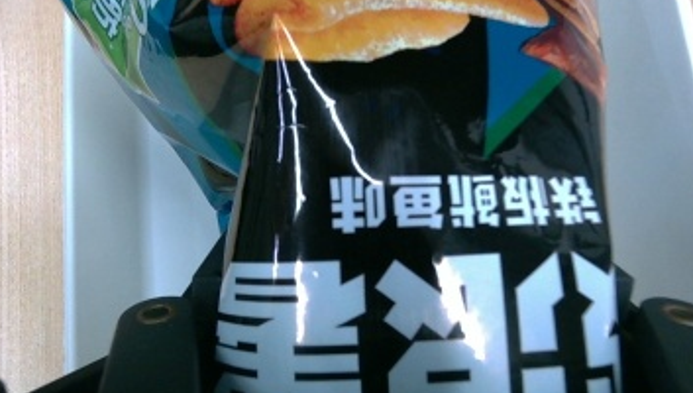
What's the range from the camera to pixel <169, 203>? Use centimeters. The depth is 17.7 centimeters.
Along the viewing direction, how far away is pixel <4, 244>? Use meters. Roughly 0.166 meters from the viewpoint.
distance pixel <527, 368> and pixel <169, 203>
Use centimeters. Just about 15.5 centimeters.
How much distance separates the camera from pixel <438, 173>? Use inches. Around 2.3 inches.
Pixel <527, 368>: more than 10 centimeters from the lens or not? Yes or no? No.
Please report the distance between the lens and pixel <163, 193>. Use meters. Roughly 0.177 meters from the viewpoint.
